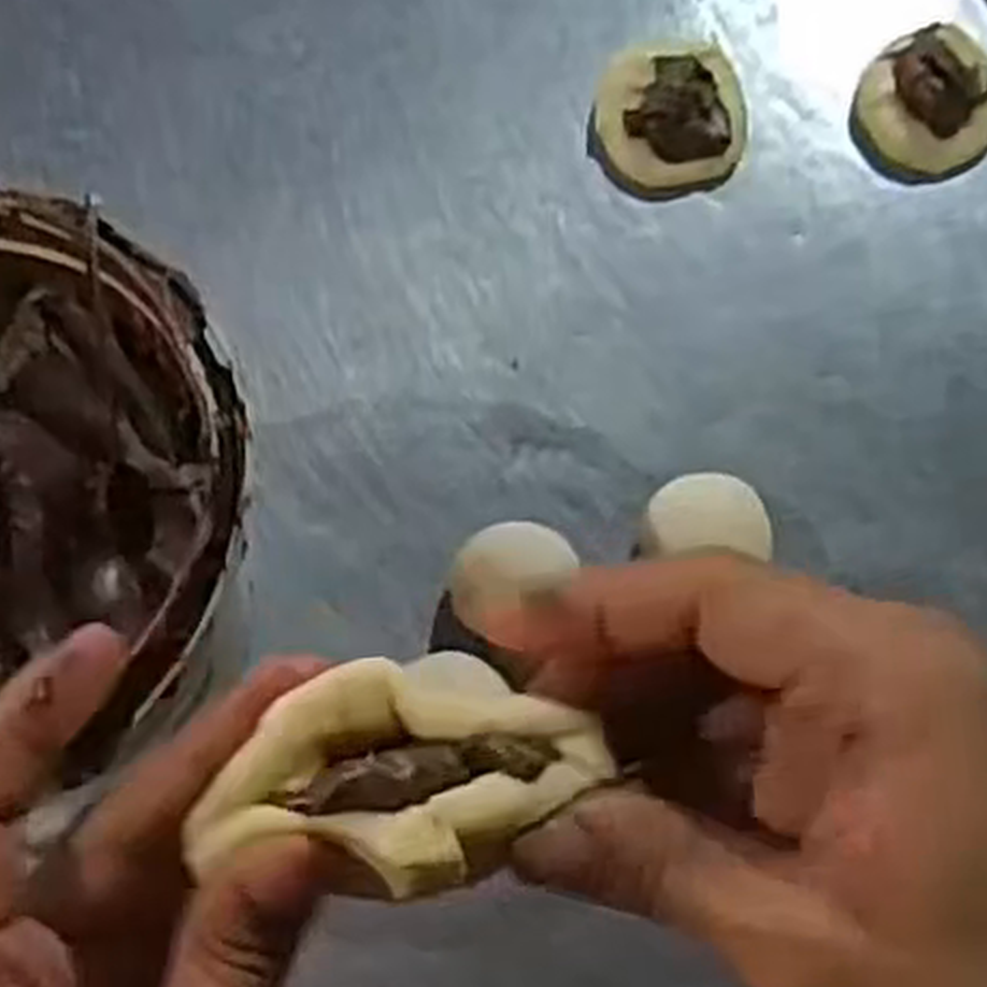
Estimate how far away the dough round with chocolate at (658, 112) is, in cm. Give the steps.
Opposite edges: (588, 122), (747, 121)
True size ≈ 7.6 cm
Size in pixels = √((747 − 588)² + (122 − 121)²) = 159 px
Focal length ≈ 1360 px
Distance = focal length × true size / size in pixels = 1360 × 7.6 / 159 = 65.0 cm
